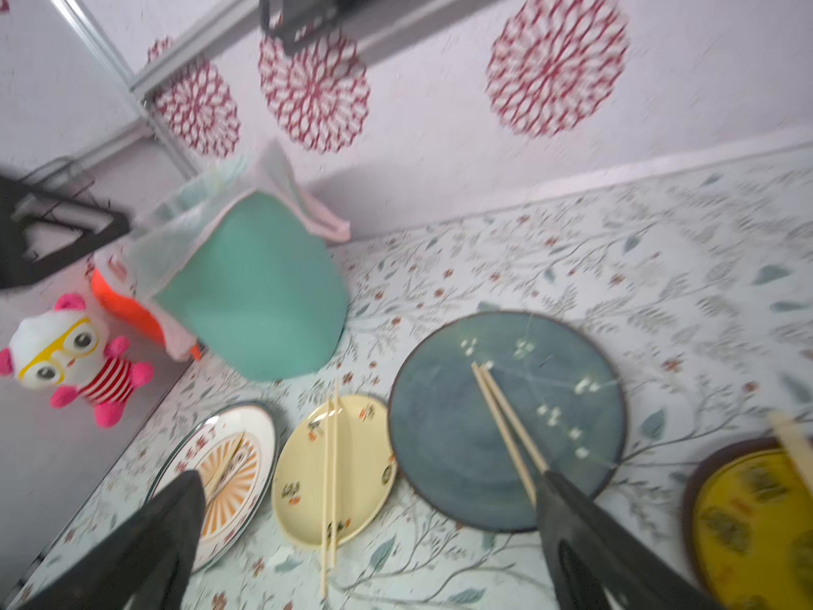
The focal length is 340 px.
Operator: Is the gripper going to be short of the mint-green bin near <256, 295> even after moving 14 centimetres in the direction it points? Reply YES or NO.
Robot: YES.
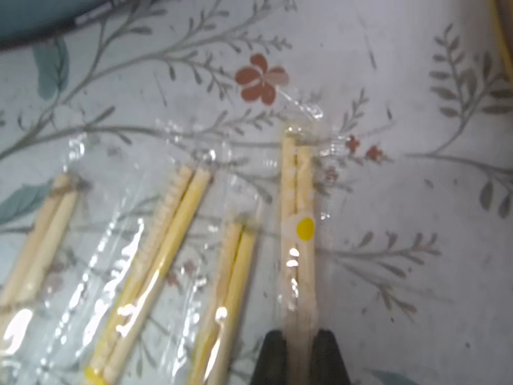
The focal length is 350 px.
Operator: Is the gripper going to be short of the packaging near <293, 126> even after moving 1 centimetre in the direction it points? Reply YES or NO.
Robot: YES.
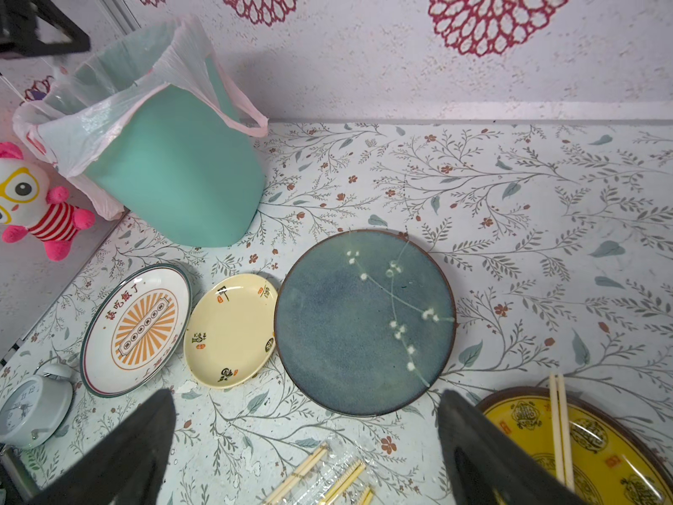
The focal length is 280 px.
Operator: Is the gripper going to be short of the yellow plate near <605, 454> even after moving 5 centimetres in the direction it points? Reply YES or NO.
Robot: YES.
